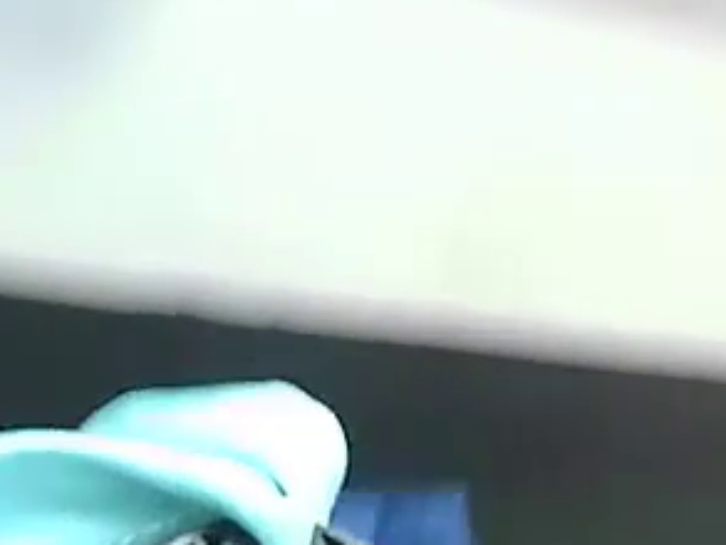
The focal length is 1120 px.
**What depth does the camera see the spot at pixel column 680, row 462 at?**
602 millimetres.

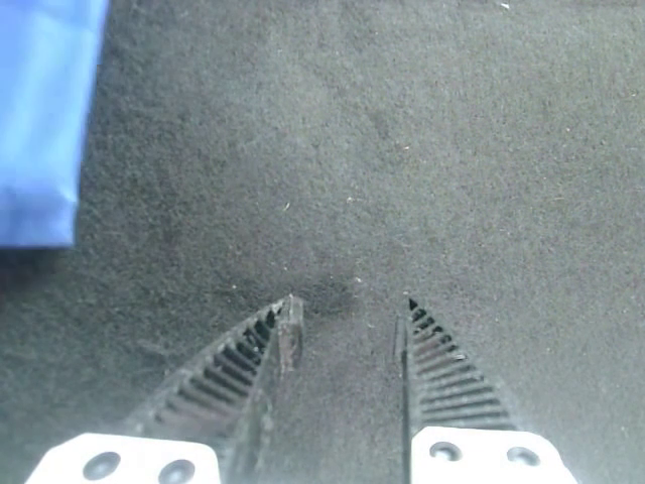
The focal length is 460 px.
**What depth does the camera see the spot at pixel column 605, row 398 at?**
165 millimetres.

